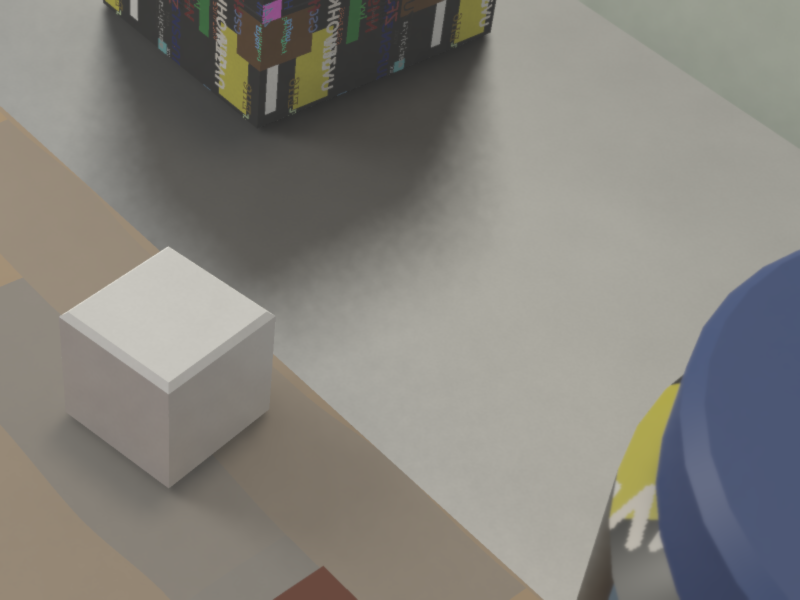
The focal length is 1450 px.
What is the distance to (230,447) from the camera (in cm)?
31.6

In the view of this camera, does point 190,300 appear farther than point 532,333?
No

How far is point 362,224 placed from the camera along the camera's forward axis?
0.38 m

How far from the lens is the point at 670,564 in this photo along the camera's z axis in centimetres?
14.6

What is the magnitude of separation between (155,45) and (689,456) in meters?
0.32

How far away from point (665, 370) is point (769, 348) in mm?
202

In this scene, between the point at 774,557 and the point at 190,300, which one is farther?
the point at 190,300

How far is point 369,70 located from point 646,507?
0.28m

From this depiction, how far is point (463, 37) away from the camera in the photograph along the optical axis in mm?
447

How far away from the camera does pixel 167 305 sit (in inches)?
11.87

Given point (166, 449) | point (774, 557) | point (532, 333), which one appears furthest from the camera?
point (532, 333)

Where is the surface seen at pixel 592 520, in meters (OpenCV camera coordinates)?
(0.042, 0.048, 0.316)

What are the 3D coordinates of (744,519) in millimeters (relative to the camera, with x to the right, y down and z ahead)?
(32, 20, 135)

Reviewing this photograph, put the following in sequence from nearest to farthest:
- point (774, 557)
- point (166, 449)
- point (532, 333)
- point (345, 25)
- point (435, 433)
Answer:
point (774, 557) → point (166, 449) → point (435, 433) → point (532, 333) → point (345, 25)

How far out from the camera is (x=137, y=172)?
1.269 ft

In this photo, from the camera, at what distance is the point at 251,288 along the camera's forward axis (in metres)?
0.36

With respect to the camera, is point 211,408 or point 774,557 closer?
point 774,557

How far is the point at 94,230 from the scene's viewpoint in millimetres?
364

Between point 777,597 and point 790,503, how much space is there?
0.036 ft

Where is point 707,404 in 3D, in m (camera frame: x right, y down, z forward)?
(0.031, 0.010, 0.145)

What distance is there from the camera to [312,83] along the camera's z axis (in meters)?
0.41

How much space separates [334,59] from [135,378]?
0.496ft

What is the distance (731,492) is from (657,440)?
0.091ft
